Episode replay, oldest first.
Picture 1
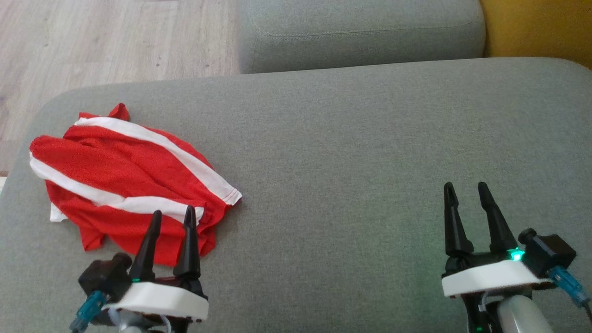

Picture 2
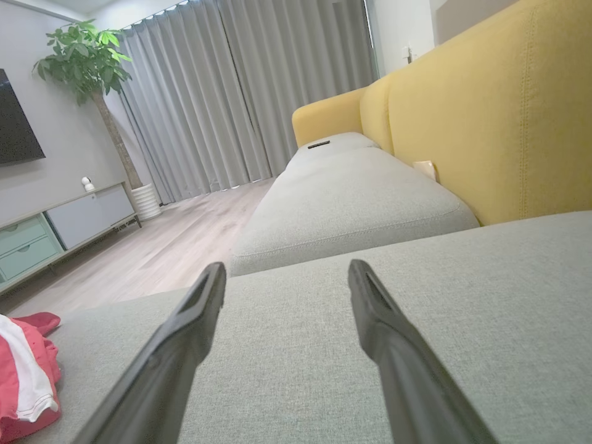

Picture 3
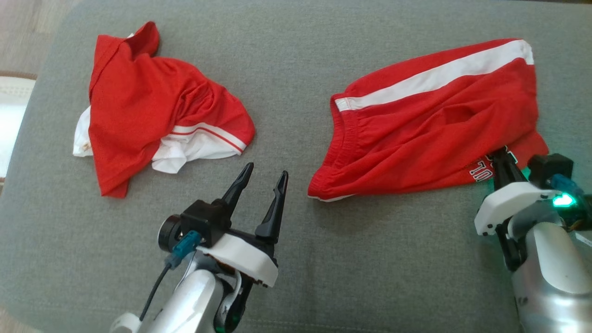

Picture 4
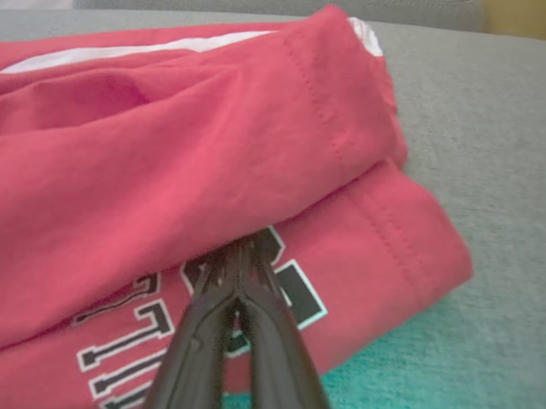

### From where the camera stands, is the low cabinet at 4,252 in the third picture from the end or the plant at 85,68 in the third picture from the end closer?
the low cabinet

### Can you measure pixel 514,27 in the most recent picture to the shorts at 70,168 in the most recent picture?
0.54 metres

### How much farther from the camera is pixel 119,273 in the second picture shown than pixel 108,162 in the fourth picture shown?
1.77 metres

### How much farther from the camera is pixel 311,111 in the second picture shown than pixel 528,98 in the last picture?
2.66 metres

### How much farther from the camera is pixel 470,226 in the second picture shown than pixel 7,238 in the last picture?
0.55 metres

